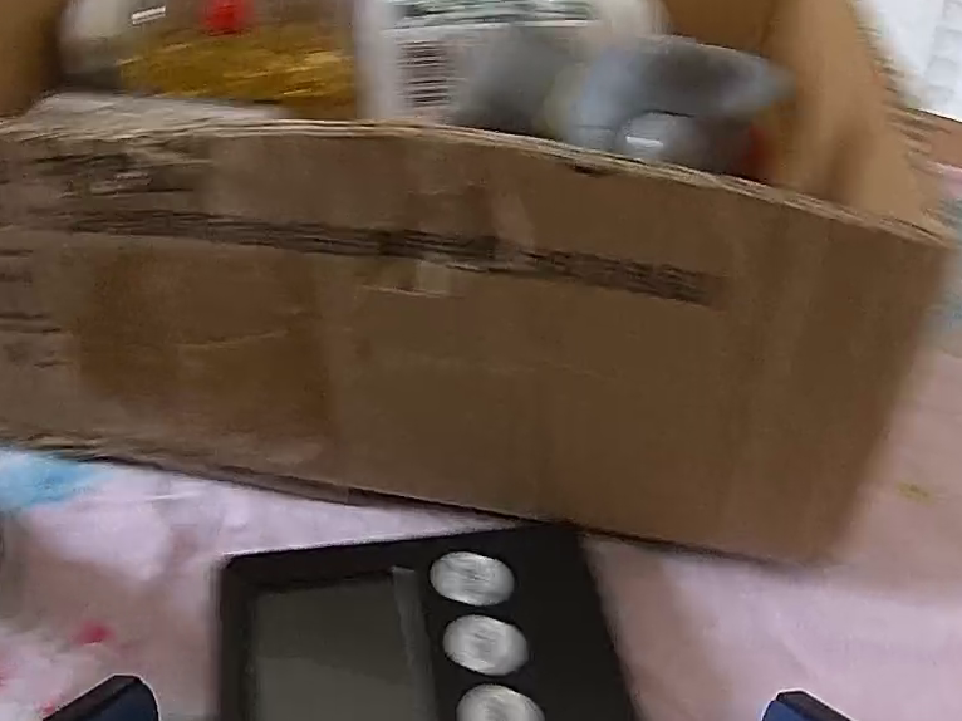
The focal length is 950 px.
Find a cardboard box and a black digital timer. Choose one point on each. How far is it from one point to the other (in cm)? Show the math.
Cardboard box: pixel (477, 320), depth ≈ 14.5 cm
Black digital timer: pixel (393, 678), depth ≈ 15.0 cm
Offset across the image ≈ 5.8 cm
Depth offset = 15.0 - 14.5 = 0.5 cm
Straight-line distance = √(offset across the image² + depth offset²) = √(5.8² + 0.5²) = 5.8 cm
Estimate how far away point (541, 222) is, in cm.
13.0
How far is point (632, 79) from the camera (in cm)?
18.3
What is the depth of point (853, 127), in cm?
19.0
